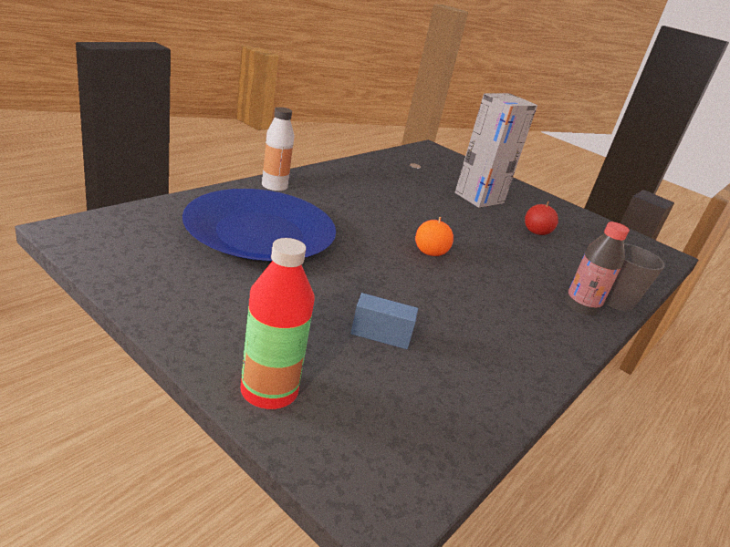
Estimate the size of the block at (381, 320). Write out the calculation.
True span ≈ 7.2 cm
Endpoints: (355, 313), (412, 328)
Apparent span = √((412 − 355)² + (328 − 313)²) = 59 px
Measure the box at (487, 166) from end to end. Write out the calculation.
True span ≈ 21.7 cm
Endpoints: (474, 205), (512, 95)
Apparent span = √((512 − 474)² + (205 − 95)²) = 116 px
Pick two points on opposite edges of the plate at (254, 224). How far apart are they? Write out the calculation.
True span ≈ 22.8 cm
Endpoints: (182, 215), (334, 234)
Apparent span = √((334 − 182)² + (234 − 215)²) = 153 px
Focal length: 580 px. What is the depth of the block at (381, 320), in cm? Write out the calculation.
Depth = focal length × true span ÷ apparent span = 580 × 7.2 ÷ 59 = 70.8 cm
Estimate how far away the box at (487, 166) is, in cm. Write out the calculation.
Depth = focal length × true span ÷ apparent span = 580 × 21.7 ÷ 116 = 108.5 cm
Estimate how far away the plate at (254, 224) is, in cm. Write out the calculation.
Depth = focal length × true span ÷ apparent span = 580 × 22.8 ÷ 153 = 86.4 cm
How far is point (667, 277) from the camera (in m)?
1.040
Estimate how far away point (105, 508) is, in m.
1.398
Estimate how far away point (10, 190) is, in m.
2.597
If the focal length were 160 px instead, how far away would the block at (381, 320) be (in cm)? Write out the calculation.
Depth = focal length × true span ÷ apparent span = 160 × 7.2 ÷ 59 = 19.5 cm
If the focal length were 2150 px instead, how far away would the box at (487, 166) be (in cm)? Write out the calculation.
Depth = focal length × true span ÷ apparent span = 2150 × 21.7 ÷ 116 = 402.2 cm
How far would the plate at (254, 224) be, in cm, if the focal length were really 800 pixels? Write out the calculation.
Depth = focal length × true span ÷ apparent span = 800 × 22.8 ÷ 153 = 119.2 cm
